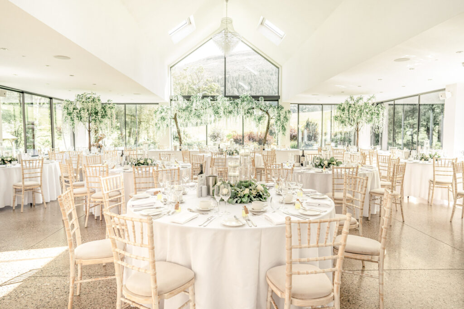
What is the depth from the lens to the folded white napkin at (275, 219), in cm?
245.3
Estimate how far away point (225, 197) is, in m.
2.771
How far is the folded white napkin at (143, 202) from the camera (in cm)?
316.1
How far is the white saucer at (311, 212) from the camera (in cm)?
272.9
